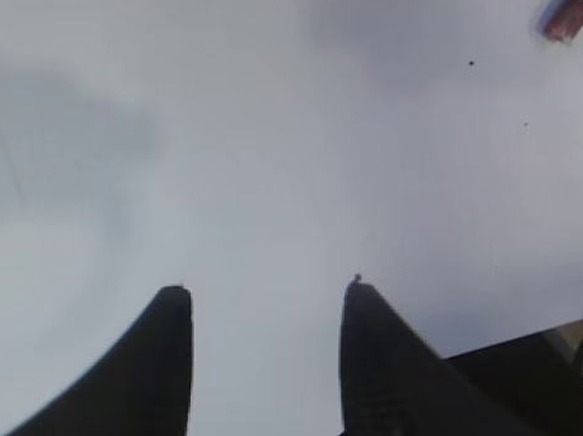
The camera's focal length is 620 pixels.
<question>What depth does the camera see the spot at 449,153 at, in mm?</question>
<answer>312 mm.</answer>
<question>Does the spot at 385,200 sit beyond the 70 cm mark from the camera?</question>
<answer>No.</answer>
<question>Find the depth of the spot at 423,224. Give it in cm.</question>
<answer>31.3 cm.</answer>
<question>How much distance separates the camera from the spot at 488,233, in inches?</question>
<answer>12.6 in.</answer>
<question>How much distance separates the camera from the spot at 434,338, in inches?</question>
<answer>12.6 in.</answer>
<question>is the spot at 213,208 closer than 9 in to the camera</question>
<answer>No.</answer>
